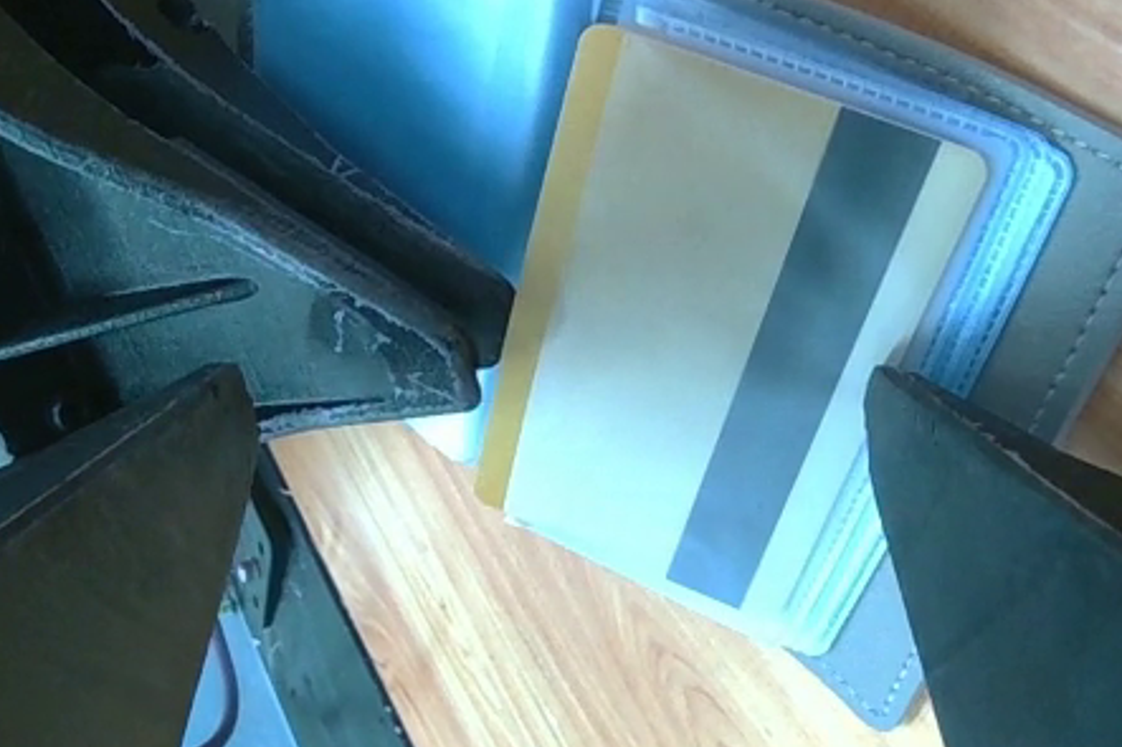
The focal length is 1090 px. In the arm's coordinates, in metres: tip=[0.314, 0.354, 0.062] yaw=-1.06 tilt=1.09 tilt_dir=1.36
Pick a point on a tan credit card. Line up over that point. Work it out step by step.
Tan credit card: pixel (702, 340)
Spot straight below the gripper: (636, 362)
Error right in the picture ≈ 0.008 m
Error up in the picture ≈ 0.005 m
Picture right, in the arm's axes = (cos(yaw), sin(yaw)) = (cos(-1.06), sin(-1.06)) = (0.489, -0.872)
Picture up, in the arm's axes = (-sin(yaw), cos(yaw)) = (0.872, 0.489)
Move = error right × picture right + error up × picture up = 0.008 × (0.489, -0.872) + 0.005 × (0.872, 0.489) = (0.008, -0.005) m
Goal = tip + move = (0.314, 0.354) + (0.008, -0.005) = (0.322, 0.349) m
Distance to move = √(0.008² + (-0.005)²) = 0.009 m
Already lined up (within 0.02 m)? 0.009 < 0.02, so yes
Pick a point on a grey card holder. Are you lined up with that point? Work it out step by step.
Grey card holder: pixel (1082, 251)
Spot straight below the gripper: (636, 362)
Error right in the picture ≈ 0.052 m
Error up in the picture ≈ 0.023 m
Picture right, in the arm's axes = (cos(yaw), sin(yaw)) = (cos(-1.06), sin(-1.06)) = (0.489, -0.872)
Picture up, in the arm's axes = (-sin(yaw), cos(yaw)) = (0.872, 0.489)
Move = error right × picture right + error up × picture up = 0.052 × (0.489, -0.872) + 0.023 × (0.872, 0.489) = (0.045, -0.034) m
Goal = tip + move = (0.314, 0.354) + (0.045, -0.034) = (0.359, 0.320) m
Distance to move = √(0.045² + (-0.034)²) = 0.056 m
Lined up (within 0.02 m)? 0.056 ≥ 0.02, so no
